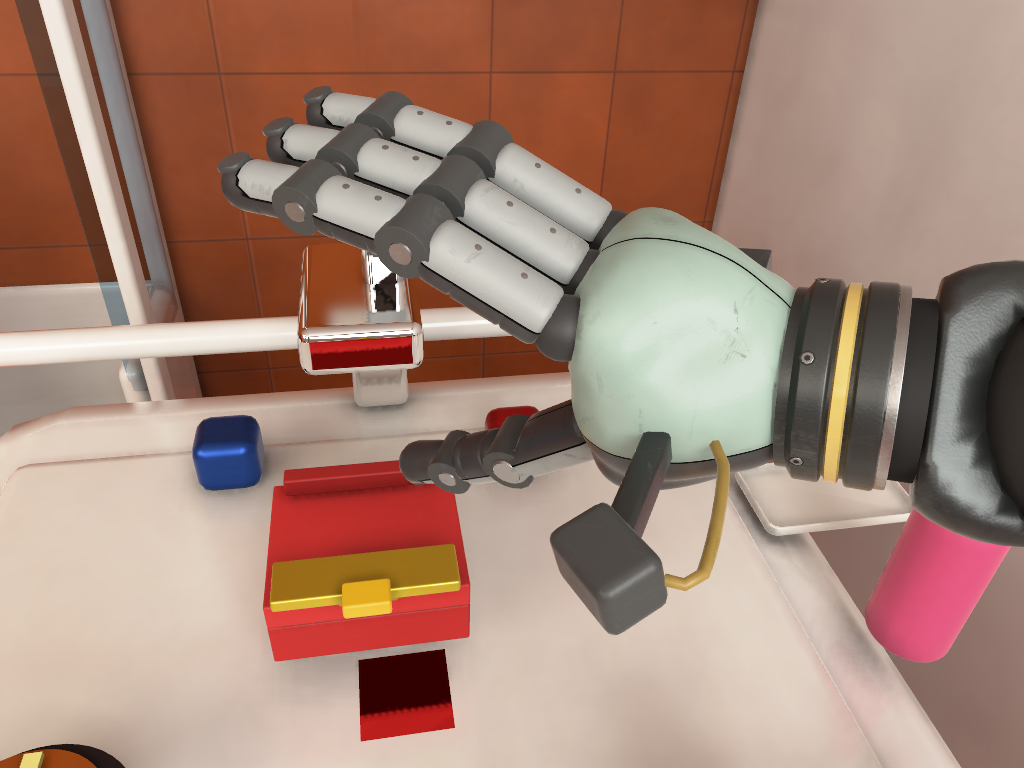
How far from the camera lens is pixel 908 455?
207 millimetres

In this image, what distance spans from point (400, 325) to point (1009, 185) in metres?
0.827

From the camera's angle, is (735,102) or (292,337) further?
(735,102)

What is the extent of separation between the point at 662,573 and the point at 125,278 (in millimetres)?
1326

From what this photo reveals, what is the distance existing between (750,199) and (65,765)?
157.6 centimetres

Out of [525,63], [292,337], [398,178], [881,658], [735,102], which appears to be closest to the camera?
[398,178]

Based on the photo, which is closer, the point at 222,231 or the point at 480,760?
the point at 480,760

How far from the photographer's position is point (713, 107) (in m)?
1.713

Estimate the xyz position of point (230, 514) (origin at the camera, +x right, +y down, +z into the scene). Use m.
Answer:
(-0.261, 0.121, 0.733)

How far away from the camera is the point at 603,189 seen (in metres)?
1.780

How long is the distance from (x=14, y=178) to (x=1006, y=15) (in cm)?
168.6

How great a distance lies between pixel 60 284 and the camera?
1684 millimetres

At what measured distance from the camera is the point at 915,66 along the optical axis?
45.91 inches

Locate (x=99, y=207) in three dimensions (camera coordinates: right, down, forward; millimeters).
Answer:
(-642, -275, 1231)

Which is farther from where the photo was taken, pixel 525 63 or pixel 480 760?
pixel 525 63

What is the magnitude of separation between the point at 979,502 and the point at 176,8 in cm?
158.4

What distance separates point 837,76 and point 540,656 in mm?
1172

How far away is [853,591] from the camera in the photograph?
141.8 centimetres

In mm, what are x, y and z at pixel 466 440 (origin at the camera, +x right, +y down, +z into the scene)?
(-19, 23, 323)

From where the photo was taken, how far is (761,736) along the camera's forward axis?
0.577 meters

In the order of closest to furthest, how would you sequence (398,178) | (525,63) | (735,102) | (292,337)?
1. (398,178)
2. (292,337)
3. (525,63)
4. (735,102)

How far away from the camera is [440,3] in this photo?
1496 millimetres

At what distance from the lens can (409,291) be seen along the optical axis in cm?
73.9
